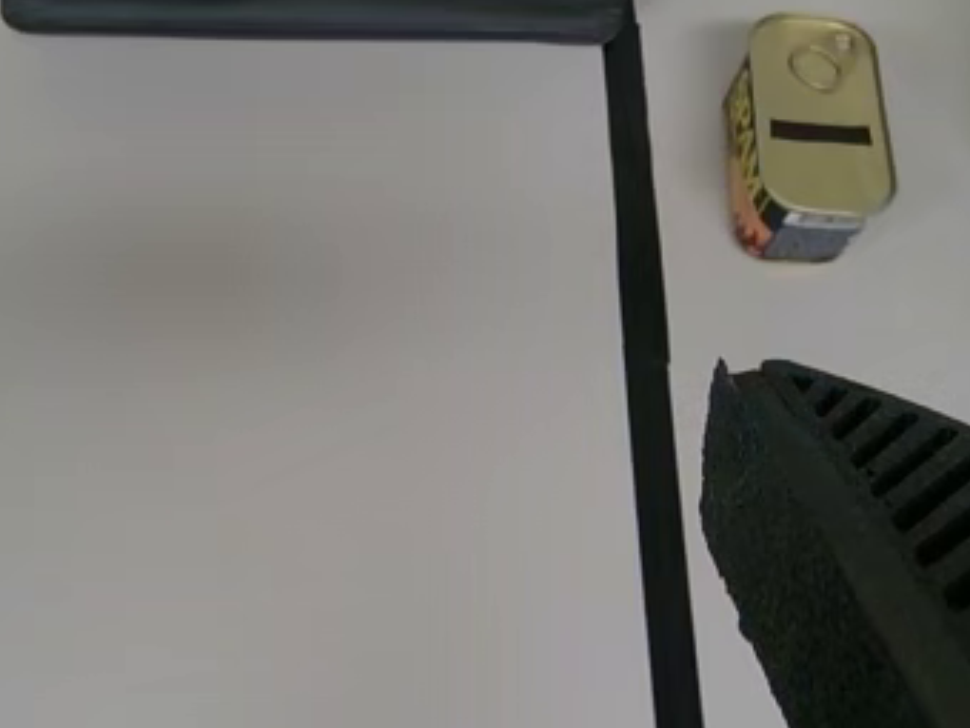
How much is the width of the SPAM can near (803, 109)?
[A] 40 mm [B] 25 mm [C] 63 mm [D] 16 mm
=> C
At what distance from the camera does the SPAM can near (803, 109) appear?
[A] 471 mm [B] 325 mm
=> A
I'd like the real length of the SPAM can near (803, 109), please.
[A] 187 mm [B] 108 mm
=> B
